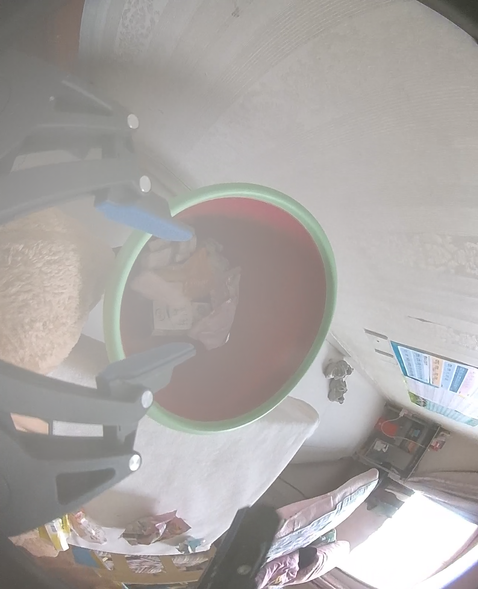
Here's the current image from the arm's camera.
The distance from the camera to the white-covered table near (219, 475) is 0.254 m.
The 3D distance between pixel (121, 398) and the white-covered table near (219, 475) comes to 0.303 m.
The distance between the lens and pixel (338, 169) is 0.237 m.
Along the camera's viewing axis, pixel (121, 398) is 0.062 m out.
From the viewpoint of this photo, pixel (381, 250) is 0.312 m away.
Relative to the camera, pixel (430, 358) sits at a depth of 0.485 m.
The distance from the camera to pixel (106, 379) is 0.061 m.
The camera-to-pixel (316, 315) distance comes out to 0.271 m.
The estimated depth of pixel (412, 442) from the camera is 1.546 m.
